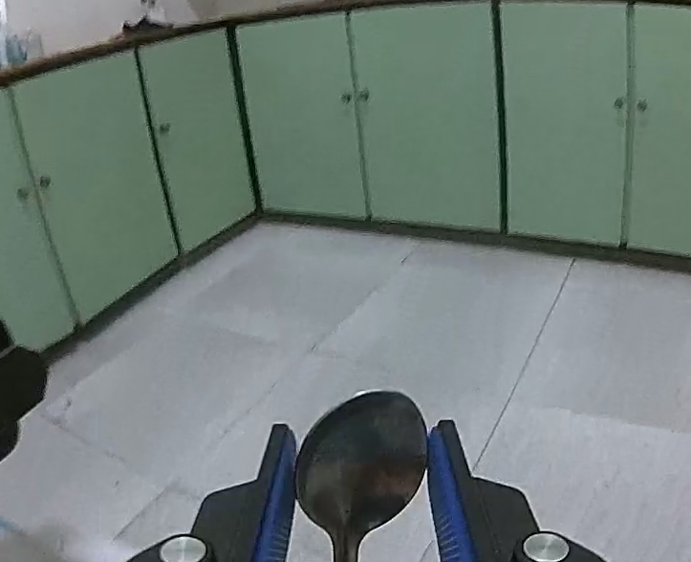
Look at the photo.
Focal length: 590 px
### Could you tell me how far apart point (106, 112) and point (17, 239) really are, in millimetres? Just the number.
438

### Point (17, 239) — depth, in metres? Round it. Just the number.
1.31

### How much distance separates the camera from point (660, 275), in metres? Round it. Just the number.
1.48

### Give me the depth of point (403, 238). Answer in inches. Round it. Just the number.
75

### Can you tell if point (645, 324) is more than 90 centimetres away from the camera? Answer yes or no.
yes

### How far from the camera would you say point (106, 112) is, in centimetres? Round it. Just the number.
150

